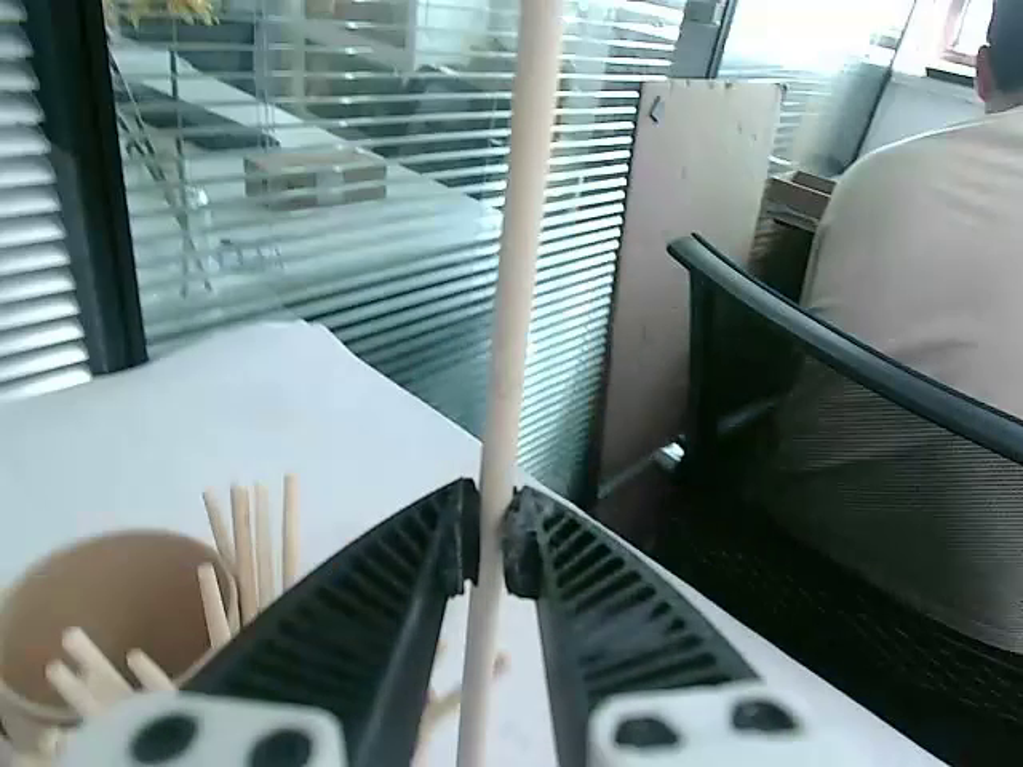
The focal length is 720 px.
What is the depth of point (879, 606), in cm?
72.1
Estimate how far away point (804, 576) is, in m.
0.766
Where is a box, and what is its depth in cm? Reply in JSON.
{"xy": [285, 179], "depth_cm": 73.7}
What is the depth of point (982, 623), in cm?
66.4
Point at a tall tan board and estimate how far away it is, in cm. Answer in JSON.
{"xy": [705, 131], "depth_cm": 121.9}
